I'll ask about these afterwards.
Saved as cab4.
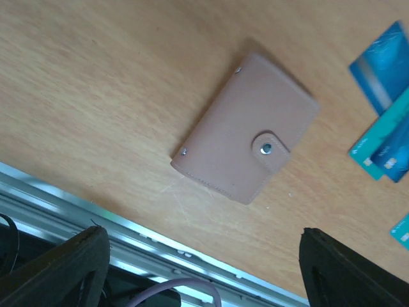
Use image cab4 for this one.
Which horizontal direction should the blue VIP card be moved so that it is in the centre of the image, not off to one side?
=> Left.
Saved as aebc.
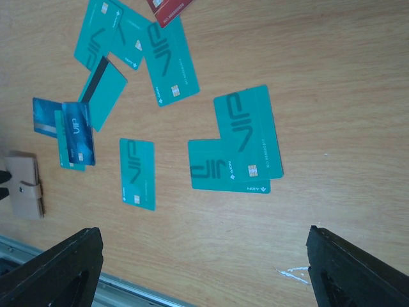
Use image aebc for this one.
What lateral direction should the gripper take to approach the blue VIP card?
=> Left.
